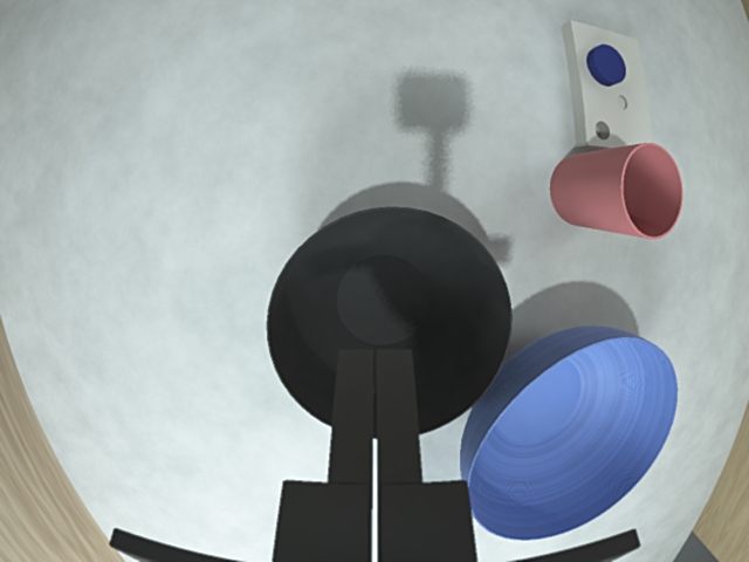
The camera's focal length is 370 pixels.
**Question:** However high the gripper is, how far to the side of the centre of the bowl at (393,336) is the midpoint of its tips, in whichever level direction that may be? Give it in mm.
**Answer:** 28 mm

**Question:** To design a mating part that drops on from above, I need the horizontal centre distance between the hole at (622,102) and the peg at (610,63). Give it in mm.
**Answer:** 36 mm

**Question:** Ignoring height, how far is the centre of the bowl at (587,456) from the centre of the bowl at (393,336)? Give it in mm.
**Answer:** 186 mm

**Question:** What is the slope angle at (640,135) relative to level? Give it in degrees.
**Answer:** 0 degrees

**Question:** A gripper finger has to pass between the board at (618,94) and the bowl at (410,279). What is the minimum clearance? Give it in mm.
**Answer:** 149 mm

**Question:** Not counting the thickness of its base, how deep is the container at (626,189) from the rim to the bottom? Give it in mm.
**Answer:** 95 mm

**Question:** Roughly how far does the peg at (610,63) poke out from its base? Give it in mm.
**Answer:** 12 mm

